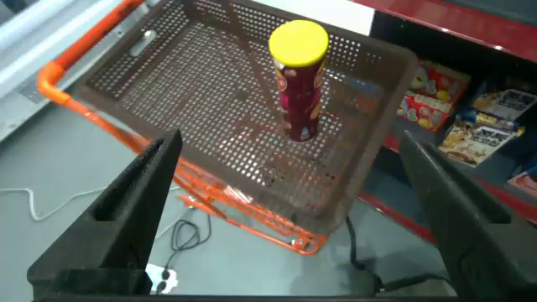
**Question:** depth from camera for the yellow lid
Roughly is fine.
**Answer:** 344 millimetres.

**Question:** How wide must the gripper open to fit around the yellow lid? Roughly is fine.
**Answer:** 73 millimetres.

**Question:** How far would I have to move to get from the brown perforated basket to the yellow lid in a straight line? Roughly is fine.
**Answer:** 394 millimetres.

